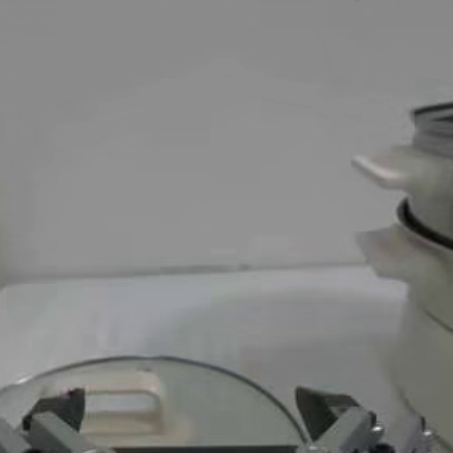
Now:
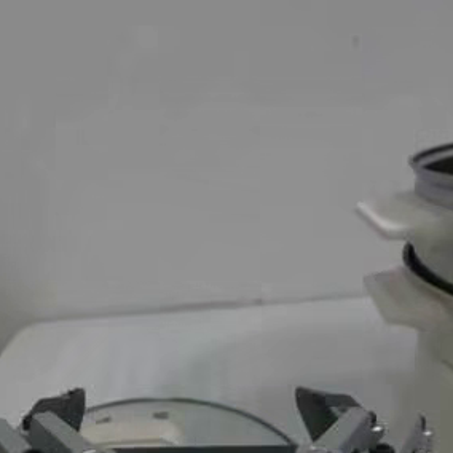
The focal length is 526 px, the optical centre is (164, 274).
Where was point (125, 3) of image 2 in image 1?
out of view
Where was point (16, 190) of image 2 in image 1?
[0, 143]
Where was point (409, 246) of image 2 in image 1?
[404, 203]
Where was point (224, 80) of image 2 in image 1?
[218, 35]
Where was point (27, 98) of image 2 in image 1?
[14, 45]
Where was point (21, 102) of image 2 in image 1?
[7, 50]
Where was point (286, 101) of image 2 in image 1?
[281, 59]
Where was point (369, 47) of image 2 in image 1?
[369, 6]
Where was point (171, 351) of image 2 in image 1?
[155, 312]
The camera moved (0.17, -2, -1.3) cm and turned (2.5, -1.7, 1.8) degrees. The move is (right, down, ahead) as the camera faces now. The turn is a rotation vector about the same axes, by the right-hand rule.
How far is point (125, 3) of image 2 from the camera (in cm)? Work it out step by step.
Match in image 1: out of view, so can't triangulate
Depth by eye: about 61.8 cm
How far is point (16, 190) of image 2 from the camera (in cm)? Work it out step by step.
Match in image 1: (0, 143)
Lens distortion: small
Without the rotation = (0, 143) rotated by (-2.5, 1.7, -1.8) degrees = (15, 173)
Parallax in y = 173 - 190 = -17 px
Pixels from centre = 173 - 274 = -101 px
Depth = (focal length * move down - pixels from centre * move ahead) / parallax = (526 * (-2) - (-101) * (-1.3)) / (-17) = (-1052 - 131.3) / (-17) = -1183.3 / (-17) = 69.6 cm
